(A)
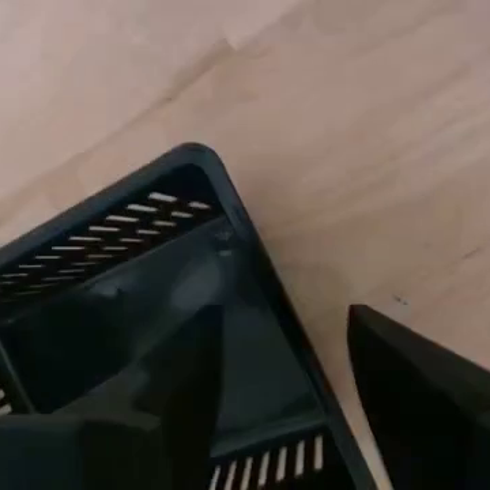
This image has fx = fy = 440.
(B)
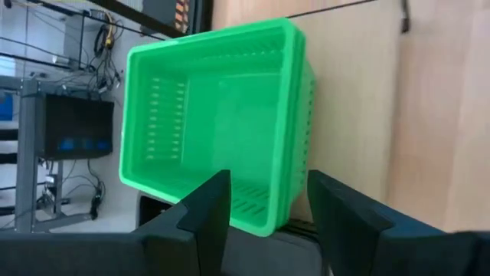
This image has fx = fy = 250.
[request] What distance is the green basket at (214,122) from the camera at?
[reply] approx. 9.8 inches
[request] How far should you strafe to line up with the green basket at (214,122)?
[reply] left 1.7 inches
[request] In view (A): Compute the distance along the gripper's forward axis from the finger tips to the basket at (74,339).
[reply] approx. 2.5 inches
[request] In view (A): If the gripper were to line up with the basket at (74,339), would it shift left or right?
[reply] left
